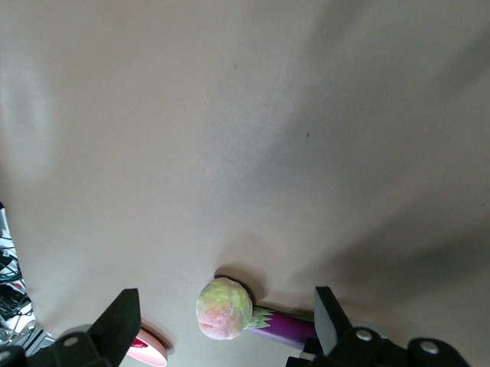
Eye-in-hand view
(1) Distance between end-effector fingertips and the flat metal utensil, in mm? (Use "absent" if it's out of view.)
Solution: absent
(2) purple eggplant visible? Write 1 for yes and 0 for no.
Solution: 1
